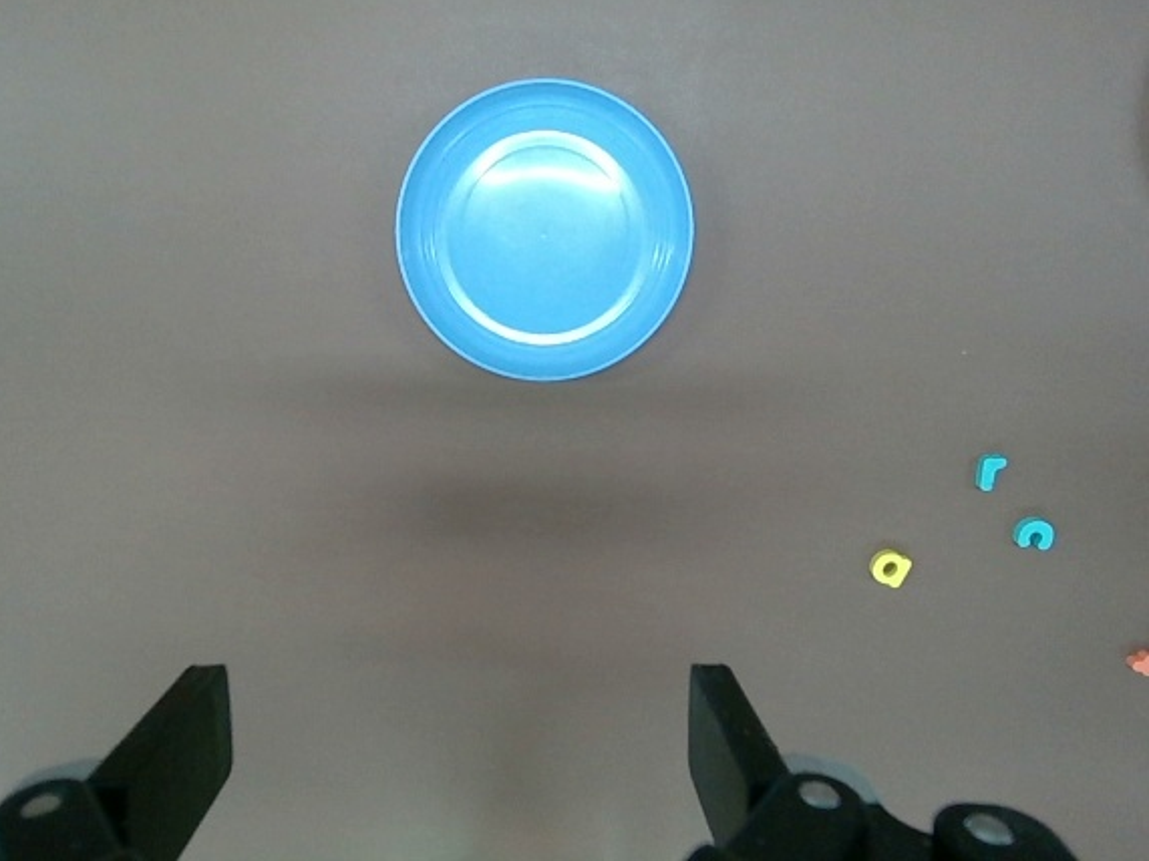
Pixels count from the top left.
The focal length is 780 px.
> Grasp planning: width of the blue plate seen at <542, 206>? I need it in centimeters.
19.8 centimeters
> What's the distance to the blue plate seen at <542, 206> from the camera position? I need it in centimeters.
53.4 centimeters
